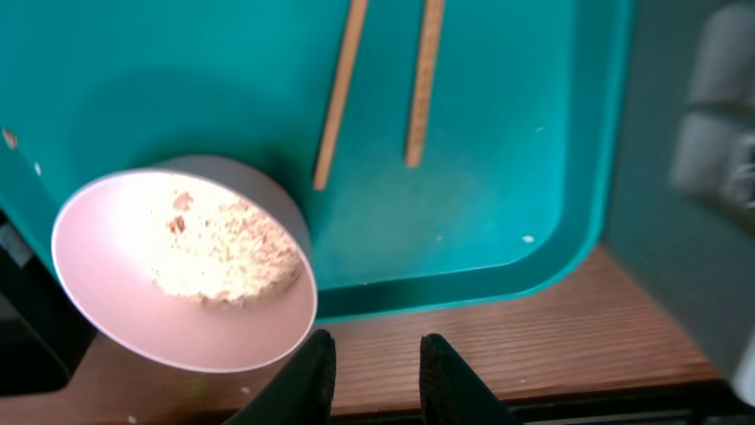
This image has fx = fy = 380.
From the end effector fingertips to the pink bowl at pixel x=192, y=337 it is 16.2 cm.
